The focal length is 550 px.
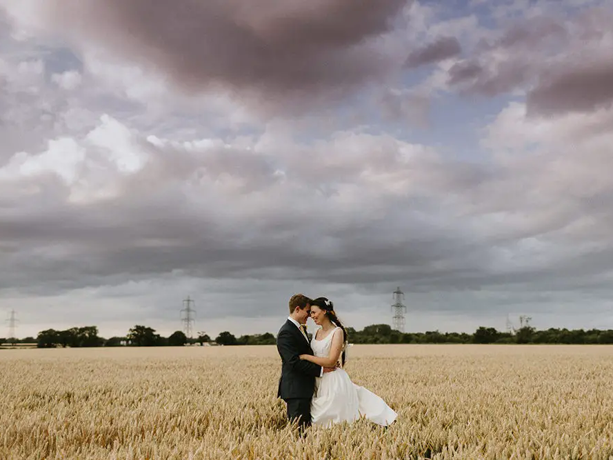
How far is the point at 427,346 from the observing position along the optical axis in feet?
208

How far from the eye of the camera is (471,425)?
24.5ft

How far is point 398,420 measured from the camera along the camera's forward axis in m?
7.70

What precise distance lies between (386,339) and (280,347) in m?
73.4

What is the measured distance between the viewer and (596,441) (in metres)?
6.24

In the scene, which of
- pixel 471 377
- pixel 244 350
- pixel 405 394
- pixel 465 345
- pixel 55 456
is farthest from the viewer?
pixel 465 345

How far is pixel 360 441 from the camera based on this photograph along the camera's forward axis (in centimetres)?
616

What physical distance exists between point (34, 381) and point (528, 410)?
1400 cm

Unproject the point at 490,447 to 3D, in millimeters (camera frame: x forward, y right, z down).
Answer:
(5519, 1854, 2198)

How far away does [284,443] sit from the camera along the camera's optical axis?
605cm

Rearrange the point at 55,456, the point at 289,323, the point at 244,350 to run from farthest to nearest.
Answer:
1. the point at 244,350
2. the point at 289,323
3. the point at 55,456

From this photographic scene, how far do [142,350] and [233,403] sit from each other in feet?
171

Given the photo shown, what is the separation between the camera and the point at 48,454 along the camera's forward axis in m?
6.59

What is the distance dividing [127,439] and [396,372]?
14179mm

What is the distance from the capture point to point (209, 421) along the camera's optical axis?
8.26 m

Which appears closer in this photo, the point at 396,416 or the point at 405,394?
the point at 396,416

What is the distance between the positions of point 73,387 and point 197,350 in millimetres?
41145

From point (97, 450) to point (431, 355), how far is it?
33.0m

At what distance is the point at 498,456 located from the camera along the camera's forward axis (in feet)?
17.8

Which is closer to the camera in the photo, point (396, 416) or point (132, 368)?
point (396, 416)

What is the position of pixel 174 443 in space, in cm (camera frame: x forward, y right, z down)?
(667, -159, 259)

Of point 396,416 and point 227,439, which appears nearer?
point 227,439

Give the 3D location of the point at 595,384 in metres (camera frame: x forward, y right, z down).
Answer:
(15.61, 8.25, 4.42)
